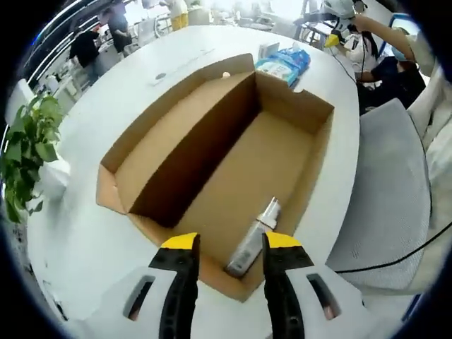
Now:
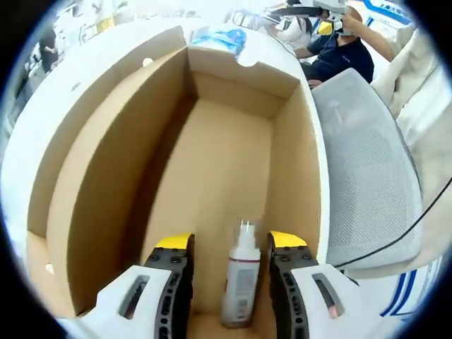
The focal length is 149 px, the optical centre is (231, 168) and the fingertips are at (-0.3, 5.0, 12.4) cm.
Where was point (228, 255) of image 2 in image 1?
[255, 217]
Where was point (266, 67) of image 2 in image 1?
[309, 94]
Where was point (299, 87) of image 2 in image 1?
[332, 114]
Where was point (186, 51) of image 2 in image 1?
[254, 75]
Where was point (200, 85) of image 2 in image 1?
[263, 99]
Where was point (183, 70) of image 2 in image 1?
[251, 88]
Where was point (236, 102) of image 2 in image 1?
[287, 117]
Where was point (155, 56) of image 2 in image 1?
[232, 71]
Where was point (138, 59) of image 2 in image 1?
[218, 71]
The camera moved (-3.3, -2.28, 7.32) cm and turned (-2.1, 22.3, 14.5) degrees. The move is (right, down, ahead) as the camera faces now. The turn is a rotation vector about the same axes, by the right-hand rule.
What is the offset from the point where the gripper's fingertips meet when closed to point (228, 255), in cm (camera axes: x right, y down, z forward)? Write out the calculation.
Match in image 1: (255, 217)
Lens distortion: too large to triangulate
Estimated depth ≈ 14.0 cm
Right of the camera ≈ -0.3 cm
Down from the camera ≈ 9.3 cm
From the fingertips = (right, down, depth) − fingertips = (-0.3, 9.3, 14.0) − (-0.3, 5.0, 12.4) = (0.0, 4.3, 1.6) cm
Is that point where the fingertips would close? no
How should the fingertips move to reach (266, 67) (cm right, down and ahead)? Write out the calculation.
Match in image 1: (309, 94)
Lens distortion: too large to triangulate
Estimated depth ≈ 14.8 cm
Right of the camera ≈ 4.3 cm
Down from the camera ≈ -12.2 cm
From the fingertips = (right, down, depth) − fingertips = (4.3, -12.2, 14.8) − (-0.3, 5.0, 12.4) = (4.6, -17.2, 2.4) cm
Is that point where the fingertips would close? no
